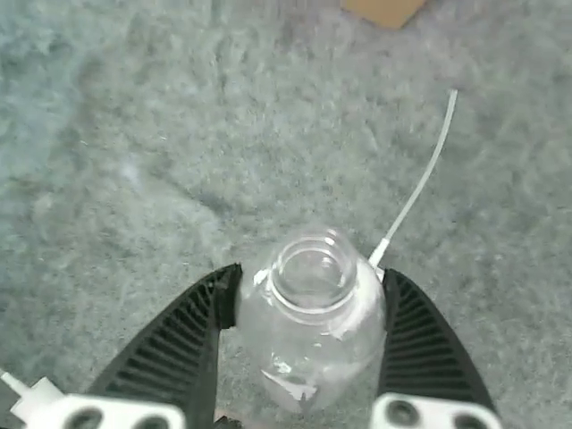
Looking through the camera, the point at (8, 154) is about 23.0 centimeters away.
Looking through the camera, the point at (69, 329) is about 24.2 centimeters away.
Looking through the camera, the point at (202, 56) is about 22.7 centimeters away.
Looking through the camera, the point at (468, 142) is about 23.3 centimeters away.
